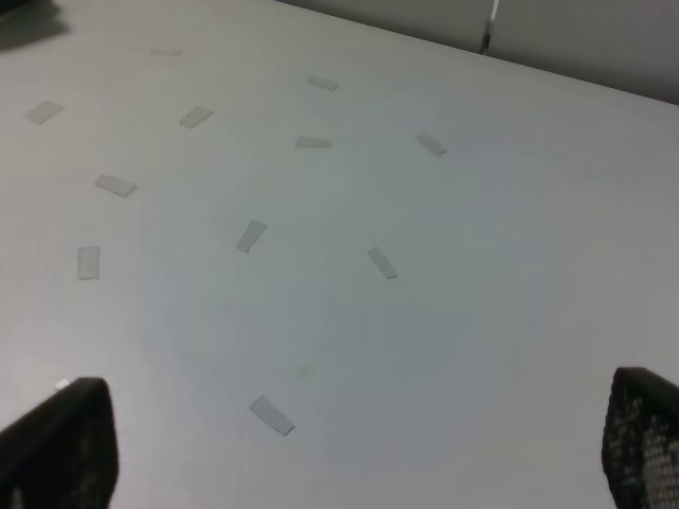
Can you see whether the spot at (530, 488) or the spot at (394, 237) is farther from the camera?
The spot at (394, 237)
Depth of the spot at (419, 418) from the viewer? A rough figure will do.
40 cm
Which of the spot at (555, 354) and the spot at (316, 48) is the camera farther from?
The spot at (316, 48)
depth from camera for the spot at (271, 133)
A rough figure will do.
57 cm
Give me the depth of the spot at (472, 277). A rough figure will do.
48 cm
